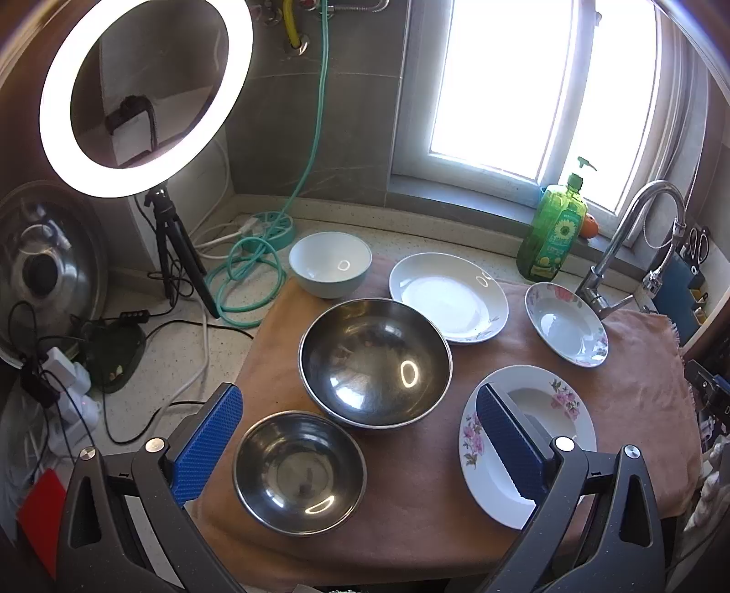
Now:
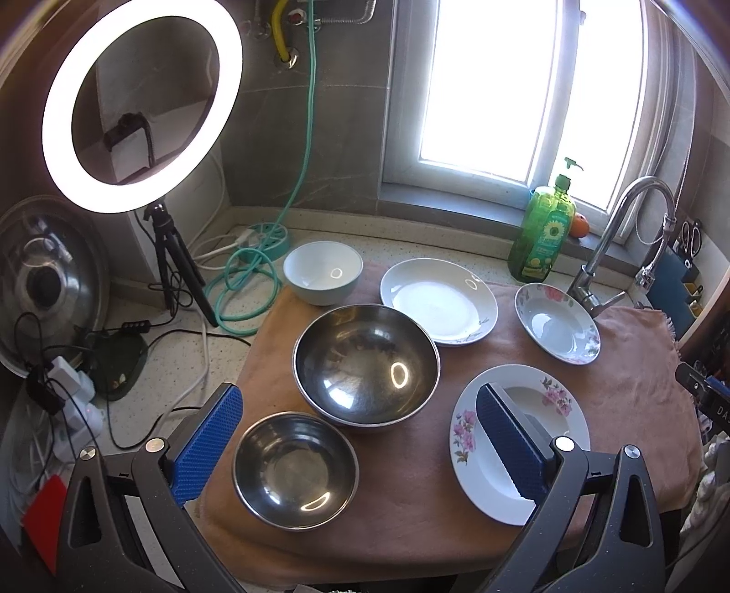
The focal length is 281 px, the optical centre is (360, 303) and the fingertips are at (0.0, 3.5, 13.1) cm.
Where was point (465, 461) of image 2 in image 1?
[474, 464]
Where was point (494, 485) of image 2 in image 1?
[501, 488]
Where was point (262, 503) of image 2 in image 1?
[263, 507]
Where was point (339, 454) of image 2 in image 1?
[345, 456]
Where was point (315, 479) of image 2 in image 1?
[320, 482]
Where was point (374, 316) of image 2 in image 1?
[385, 311]
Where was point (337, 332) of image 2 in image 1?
[346, 327]
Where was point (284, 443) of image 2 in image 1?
[287, 443]
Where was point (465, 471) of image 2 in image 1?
[474, 475]
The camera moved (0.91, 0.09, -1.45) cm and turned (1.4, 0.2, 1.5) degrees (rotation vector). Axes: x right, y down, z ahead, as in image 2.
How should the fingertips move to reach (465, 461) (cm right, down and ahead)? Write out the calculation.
In image 1: (474, 464)
Lens distortion: too large to triangulate
Estimated depth: about 23.6 cm
Right of the camera: about 10.6 cm
Down from the camera: about 16.0 cm
From the fingertips = (right, down, depth) - fingertips = (10.6, 16.0, 23.6) - (0.0, 3.5, 13.1) = (10.6, 12.5, 10.5) cm
Is that point where the fingertips would close? no
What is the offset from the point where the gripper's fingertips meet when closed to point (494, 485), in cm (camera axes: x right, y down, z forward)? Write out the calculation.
In image 1: (501, 488)
Lens distortion: too large to triangulate
Estimated depth: about 21.7 cm
Right of the camera: about 13.7 cm
Down from the camera: about 18.5 cm
From the fingertips = (right, down, depth) - fingertips = (13.7, 18.5, 21.7) - (0.0, 3.5, 13.1) = (13.7, 15.0, 8.6) cm
Is that point where the fingertips would close? no
